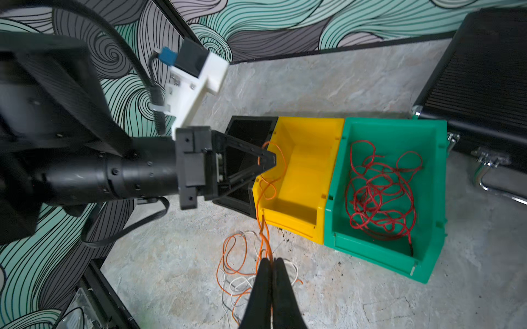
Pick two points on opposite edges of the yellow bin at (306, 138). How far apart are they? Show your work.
Actual size ≈ 18.1 cm
Opposite edges: (289, 230), (308, 118)
Size in the image = √((308 − 289)² + (230 − 118)²) = 114 px
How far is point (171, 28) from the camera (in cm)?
62.3
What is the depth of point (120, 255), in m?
0.50
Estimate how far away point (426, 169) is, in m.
0.24
